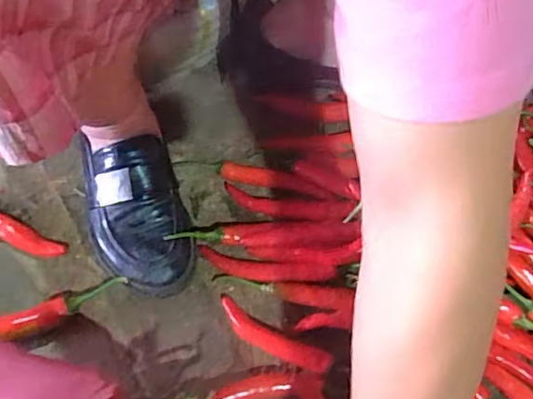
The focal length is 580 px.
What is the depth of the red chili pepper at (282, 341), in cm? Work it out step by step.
Edges: (220, 302), (331, 365)
Actual size ~ 11.4 cm
Size in pixels = sqrt((331 - 220)**2 + (365 - 302)**2) = 128 px
Distance = focal length * actual size / size in pixels = 580 * 11.4 / 128 = 51.7 cm
